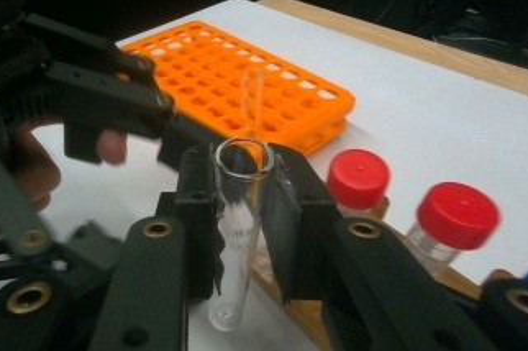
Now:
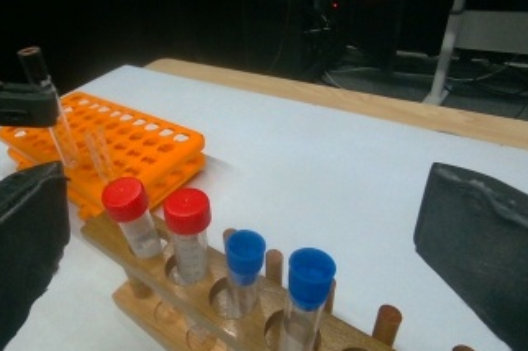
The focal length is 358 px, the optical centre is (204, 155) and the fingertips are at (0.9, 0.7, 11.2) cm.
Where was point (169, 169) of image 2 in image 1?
[314, 130]
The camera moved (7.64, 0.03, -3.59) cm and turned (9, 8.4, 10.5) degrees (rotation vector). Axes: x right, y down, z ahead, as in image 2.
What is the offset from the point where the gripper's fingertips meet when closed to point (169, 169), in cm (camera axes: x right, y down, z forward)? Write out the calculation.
Match in image 1: (314, 130)
Lens distortion: small
With the camera's turn undone = (314, 130) rotated by (-9, -8.4, -10.5) degrees = (258, 172)
Disparity in x = 258 - 169 = 89 px
Pixels from centre = 258 - 204 = 54 px
Depth = (focal length · move right - pixels from centre · move ahead) / disparity = (358 · 7.64 - 54 · (-3.59)) / 89 = (2735.12 - (-193.86)) / 89 = 2928.98 / 89 = 32.9 cm
Right of the camera = (x - centre x) · depth / focal length = (169 - 204) · 32.9 / 358 = -3.2 cm
Down from the camera = (y - centre y) · depth / focal length = (169 - 155) · 32.9 / 358 = 1.3 cm
From the fingertips = (right, down, depth) - fingertips = (-3.2, 1.3, 32.9) - (0.9, 0.7, 11.2) = (-4.1, 0.6, 21.7) cm
Is that point where the fingertips would close? no
